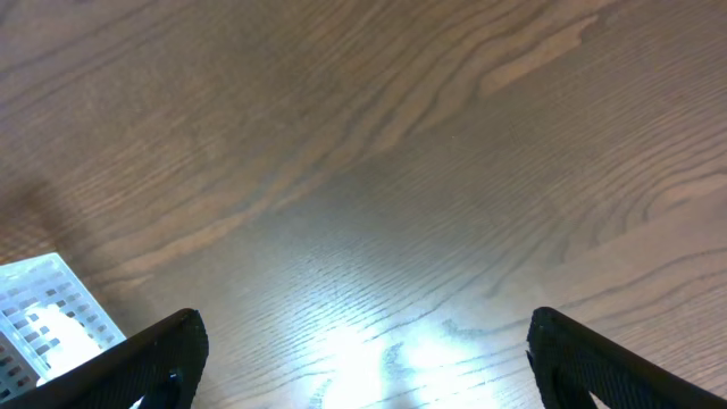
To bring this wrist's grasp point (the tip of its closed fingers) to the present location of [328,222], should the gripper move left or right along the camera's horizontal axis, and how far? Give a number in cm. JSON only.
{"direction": "left", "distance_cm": 3.0}

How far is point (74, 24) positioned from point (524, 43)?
0.412m

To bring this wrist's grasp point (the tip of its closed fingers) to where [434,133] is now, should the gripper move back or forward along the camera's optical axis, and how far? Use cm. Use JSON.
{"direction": "forward", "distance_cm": 24.8}

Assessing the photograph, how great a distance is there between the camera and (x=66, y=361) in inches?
12.33

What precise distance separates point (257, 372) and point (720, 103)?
0.514 m

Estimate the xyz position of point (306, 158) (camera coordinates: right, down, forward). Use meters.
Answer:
(-0.051, -0.042, 0.350)

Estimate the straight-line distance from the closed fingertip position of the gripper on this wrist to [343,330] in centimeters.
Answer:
29.8

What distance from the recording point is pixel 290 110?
0.344 m

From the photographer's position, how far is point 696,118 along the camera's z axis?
33.4cm

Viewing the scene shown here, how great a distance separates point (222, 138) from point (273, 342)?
213 millimetres

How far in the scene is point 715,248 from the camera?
1.153ft

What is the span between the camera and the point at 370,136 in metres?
0.345

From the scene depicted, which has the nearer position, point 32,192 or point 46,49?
point 46,49

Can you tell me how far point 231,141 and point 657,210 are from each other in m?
0.411

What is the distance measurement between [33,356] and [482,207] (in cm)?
39.8

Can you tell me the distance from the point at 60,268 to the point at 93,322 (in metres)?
0.063

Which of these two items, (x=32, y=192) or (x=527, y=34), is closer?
(x=527, y=34)

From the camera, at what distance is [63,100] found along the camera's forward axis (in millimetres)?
348

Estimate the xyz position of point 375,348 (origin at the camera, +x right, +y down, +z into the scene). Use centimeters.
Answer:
(1.6, 15.0, 37.8)

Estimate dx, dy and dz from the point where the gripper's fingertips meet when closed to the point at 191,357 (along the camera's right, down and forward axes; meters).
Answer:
(-0.041, 0.003, -0.006)

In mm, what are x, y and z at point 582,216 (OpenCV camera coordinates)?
(213, 13, 351)

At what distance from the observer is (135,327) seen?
1.254 ft

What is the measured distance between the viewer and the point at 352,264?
1.198 ft

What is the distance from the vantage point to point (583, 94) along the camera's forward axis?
0.334 m
